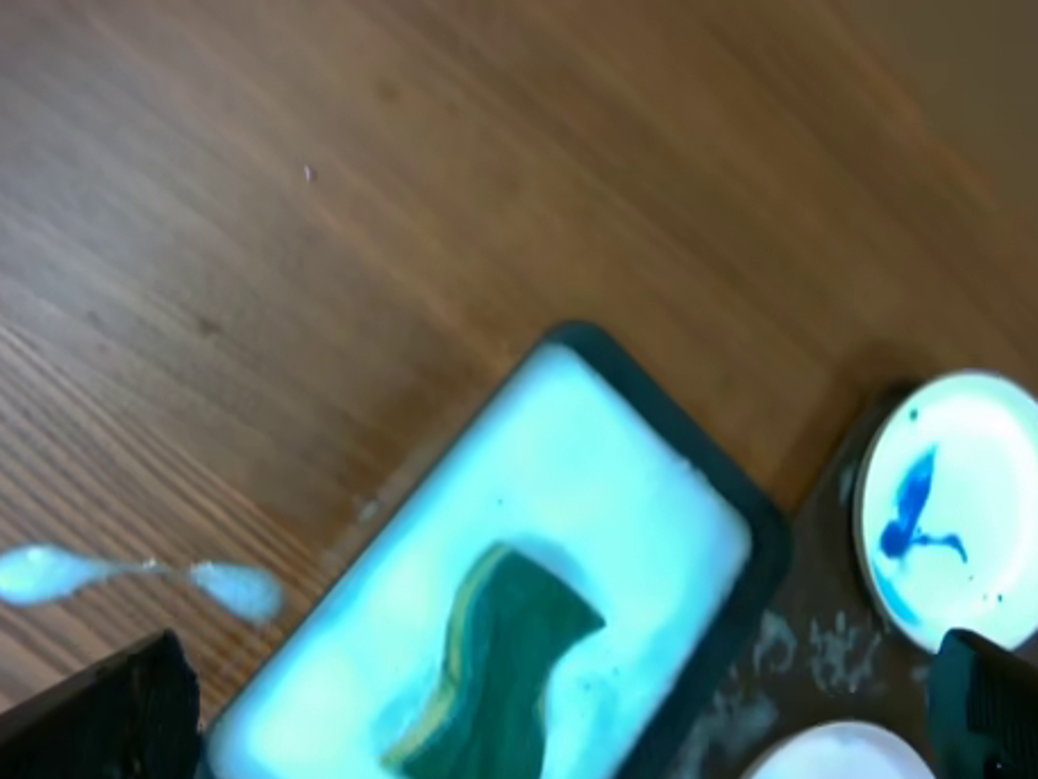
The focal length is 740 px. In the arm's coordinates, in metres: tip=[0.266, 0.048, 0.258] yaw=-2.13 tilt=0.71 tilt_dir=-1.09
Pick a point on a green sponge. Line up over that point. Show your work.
Green sponge: at (469, 750)
Where the gripper would land: (330, 556)
Gap right in the image ≈ 0.067 m
Gap up in the image ≈ -0.092 m
Image right, in the arm's axes = (cos(yaw), sin(yaw)) = (cos(-2.13), sin(-2.13)) = (-0.531, -0.848)
Image up, in the arm's axes = (-sin(yaw), cos(yaw)) = (0.848, -0.531)
Move = gap right × image right + gap up × image up = 0.067 × (-0.531, -0.848) + (-0.092) × (0.848, -0.531) = (-0.114, -0.008) m
New position = tip + move = (0.266, 0.048) + (-0.114, -0.008) = (0.152, 0.040) m
Length of the move = √((-0.114)² + (-0.008)²) = 0.114 m
Lined up before moving (within 0.02 m)? 0.114 ≥ 0.02, so no
